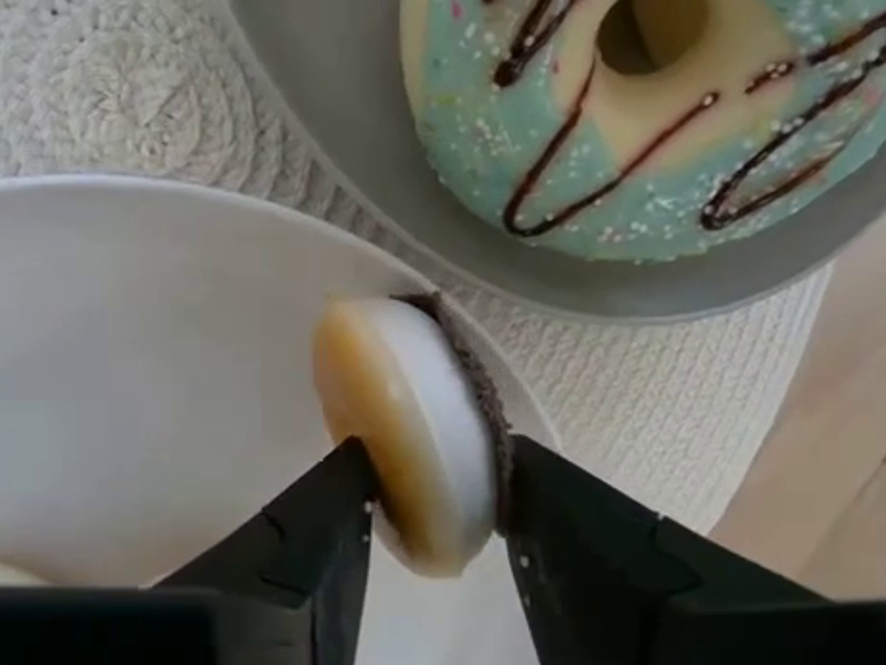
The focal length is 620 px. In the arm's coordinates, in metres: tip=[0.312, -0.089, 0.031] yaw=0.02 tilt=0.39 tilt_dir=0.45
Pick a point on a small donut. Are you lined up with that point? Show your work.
Small donut: at (410, 433)
Spot straight below the gripper: (416, 459)
Gap right in the image: about -0.009 m
Gap up in the image: about 0.010 m
Image right, in the arm's axes = (cos(yaw), sin(yaw)) = (cos(0.02), sin(0.02)) = (1.000, 0.020)
Image up, in the arm's axes = (-sin(yaw), cos(yaw)) = (-0.020, 1.000)
Move = gap right * image right + gap up * image up = -0.009 * (1.000, 0.020) + 0.010 * (-0.020, 1.000) = (-0.009, 0.010) m
Goal = tip + move = (0.312, -0.089) + (-0.009, 0.010) = (0.303, -0.079) m
Distance to move = sqrt((-0.009)^2 + 0.010^2) = 0.013 m
Lined up (within 0.02 m)? 0.013 < 0.02, so yes
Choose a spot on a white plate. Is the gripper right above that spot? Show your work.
White plate: at (27, 366)
Spot straight below the gripper: (416, 459)
Gap right in the image: about -0.063 m
Gap up in the image: about 0.015 m
Image right, in the arm's axes = (cos(yaw), sin(yaw)) = (cos(0.02), sin(0.02)) = (1.000, 0.020)
Image up, in the arm's axes = (-sin(yaw), cos(yaw)) = (-0.020, 1.000)
Move = gap right * image right + gap up * image up = -0.063 * (1.000, 0.020) + 0.015 * (-0.020, 1.000) = (-0.063, 0.014) m
Goal = tip + move = (0.312, -0.089) + (-0.063, 0.014) = (0.249, -0.075) m
Distance to move = sqrt((-0.063)^2 + 0.014^2) = 0.065 m
Lined up (within 0.02 m)? 0.065 >= 0.02, so no
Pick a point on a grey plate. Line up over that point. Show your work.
Grey plate: at (373, 173)
Spot straight below the gripper: (416, 459)
Gap right in the image: about -0.001 m
Gap up in the image: about 0.049 m
Image right, in the arm's axes = (cos(yaw), sin(yaw)) = (cos(0.02), sin(0.02)) = (1.000, 0.020)
Image up, in the arm's axes = (-sin(yaw), cos(yaw)) = (-0.020, 1.000)
Move = gap right * image right + gap up * image up = -0.001 * (1.000, 0.020) + 0.049 * (-0.020, 1.000) = (-0.002, 0.049) m
Goal = tip + move = (0.312, -0.089) + (-0.002, 0.049) = (0.310, -0.040) m
Distance to move = sqrt((-0.002)^2 + 0.049^2) = 0.049 m
Lined up already (within 0.02 m)? 0.049 >= 0.02, so no
